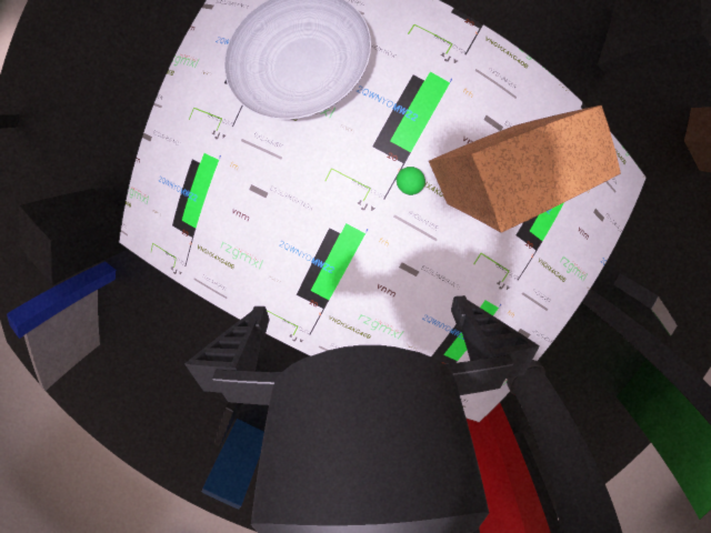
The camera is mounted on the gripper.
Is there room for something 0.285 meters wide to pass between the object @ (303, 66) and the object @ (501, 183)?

No

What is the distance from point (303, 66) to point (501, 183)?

Roughly 0.350 meters

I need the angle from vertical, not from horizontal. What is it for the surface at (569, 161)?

Roughly 90°

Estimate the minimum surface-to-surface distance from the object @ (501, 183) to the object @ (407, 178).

Roughly 0.018 meters

